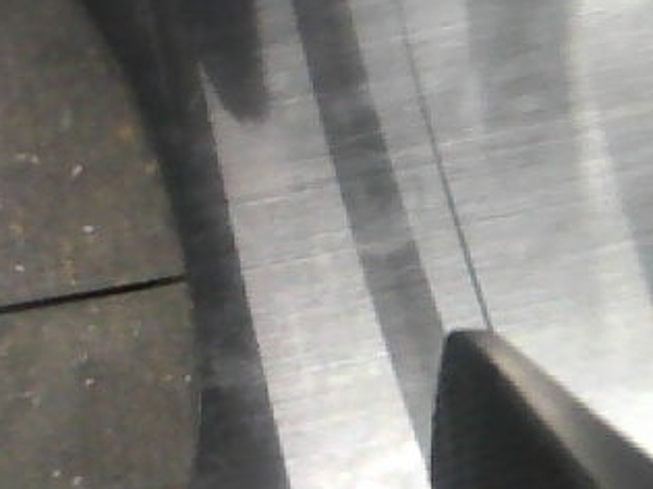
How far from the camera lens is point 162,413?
6.21 inches

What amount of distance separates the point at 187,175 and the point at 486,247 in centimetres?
5.5

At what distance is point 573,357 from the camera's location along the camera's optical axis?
192mm

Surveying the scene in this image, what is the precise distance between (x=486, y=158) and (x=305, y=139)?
3.2 cm

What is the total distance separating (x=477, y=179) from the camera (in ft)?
0.602

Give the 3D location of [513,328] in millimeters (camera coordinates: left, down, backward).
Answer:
(-32, 14, -188)

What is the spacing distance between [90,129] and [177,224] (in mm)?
20

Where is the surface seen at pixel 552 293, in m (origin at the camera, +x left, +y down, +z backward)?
(-0.039, 0.008, -0.189)

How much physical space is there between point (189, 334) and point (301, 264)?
27mm

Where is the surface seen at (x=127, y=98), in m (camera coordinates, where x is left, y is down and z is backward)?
(0.031, -0.023, -0.158)

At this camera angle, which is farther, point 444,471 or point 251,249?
point 251,249

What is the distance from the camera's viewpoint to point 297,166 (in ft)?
0.576

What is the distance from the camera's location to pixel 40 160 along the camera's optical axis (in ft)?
0.494

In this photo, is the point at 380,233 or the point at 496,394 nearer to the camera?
the point at 496,394

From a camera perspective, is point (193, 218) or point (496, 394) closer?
point (496, 394)

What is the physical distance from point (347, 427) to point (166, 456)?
0.122ft

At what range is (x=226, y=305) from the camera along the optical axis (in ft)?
0.572

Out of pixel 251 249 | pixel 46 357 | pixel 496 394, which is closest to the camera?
pixel 496 394

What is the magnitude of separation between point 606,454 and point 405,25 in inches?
3.88

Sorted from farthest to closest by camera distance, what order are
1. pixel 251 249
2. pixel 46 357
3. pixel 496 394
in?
pixel 251 249 → pixel 46 357 → pixel 496 394

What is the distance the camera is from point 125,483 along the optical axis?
161mm

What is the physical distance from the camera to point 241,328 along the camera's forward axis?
0.176m

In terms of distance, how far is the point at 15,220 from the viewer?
0.149 meters
